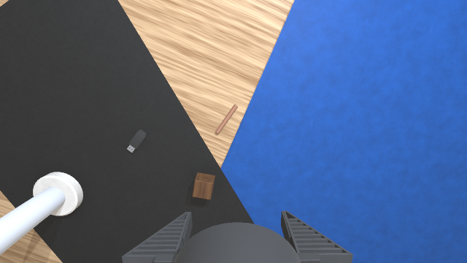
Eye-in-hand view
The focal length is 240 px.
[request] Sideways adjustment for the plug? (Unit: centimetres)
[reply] left 18.7
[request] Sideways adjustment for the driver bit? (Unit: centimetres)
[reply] left 1.6
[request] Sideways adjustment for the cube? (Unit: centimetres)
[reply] left 5.8
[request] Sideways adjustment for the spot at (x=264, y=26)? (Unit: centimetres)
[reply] right 4.9
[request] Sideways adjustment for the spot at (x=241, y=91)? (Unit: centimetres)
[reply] right 1.2
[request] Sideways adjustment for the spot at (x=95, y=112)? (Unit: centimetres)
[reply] left 26.3
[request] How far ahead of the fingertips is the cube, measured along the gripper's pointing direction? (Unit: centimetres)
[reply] 23.4
